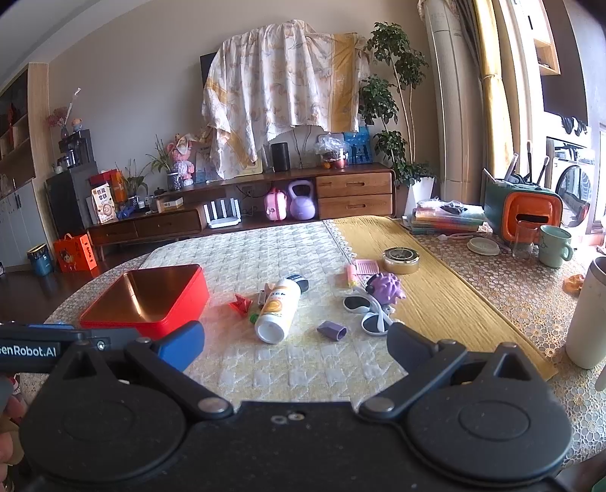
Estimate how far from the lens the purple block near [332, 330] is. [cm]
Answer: 36cm
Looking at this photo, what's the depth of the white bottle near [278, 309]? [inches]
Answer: 15in
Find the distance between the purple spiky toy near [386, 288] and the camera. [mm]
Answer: 395mm
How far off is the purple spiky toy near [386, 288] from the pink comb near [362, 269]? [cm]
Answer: 13cm
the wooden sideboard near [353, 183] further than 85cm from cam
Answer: yes
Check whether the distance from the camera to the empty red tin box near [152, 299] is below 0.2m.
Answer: no
